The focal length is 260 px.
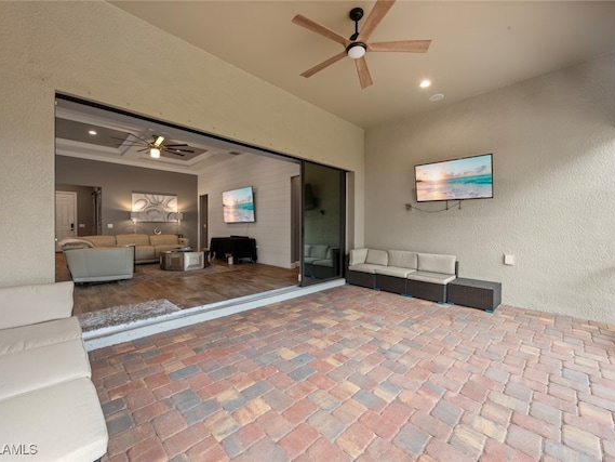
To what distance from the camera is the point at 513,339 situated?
2.72 meters

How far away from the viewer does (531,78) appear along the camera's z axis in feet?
11.8

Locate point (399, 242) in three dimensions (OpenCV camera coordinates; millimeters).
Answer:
(1745, 228, 5008)

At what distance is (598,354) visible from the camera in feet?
7.92

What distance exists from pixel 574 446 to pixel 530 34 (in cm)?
361

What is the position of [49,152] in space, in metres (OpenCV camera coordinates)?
(-2.21, -0.67, 2.26)

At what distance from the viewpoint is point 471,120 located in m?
4.13

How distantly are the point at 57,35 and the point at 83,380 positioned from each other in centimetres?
278

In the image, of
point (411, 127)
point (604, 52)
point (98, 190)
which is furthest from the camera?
point (98, 190)

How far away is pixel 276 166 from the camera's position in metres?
7.05

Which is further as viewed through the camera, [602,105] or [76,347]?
[602,105]

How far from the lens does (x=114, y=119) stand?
275cm

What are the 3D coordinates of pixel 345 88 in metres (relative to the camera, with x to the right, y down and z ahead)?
(0.56, -2.11, 3.91)

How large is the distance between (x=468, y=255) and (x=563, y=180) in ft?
4.97

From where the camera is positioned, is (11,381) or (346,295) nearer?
(11,381)

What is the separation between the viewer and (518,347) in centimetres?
254

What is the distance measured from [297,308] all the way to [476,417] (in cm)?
236

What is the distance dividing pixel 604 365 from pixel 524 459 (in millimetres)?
1672

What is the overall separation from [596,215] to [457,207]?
5.04 ft

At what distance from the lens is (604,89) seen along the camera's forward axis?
3130mm

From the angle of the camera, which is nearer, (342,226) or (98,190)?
(342,226)

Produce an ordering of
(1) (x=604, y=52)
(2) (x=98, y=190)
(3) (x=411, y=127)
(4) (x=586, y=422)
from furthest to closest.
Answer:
(2) (x=98, y=190) → (3) (x=411, y=127) → (1) (x=604, y=52) → (4) (x=586, y=422)

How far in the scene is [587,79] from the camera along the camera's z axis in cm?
323
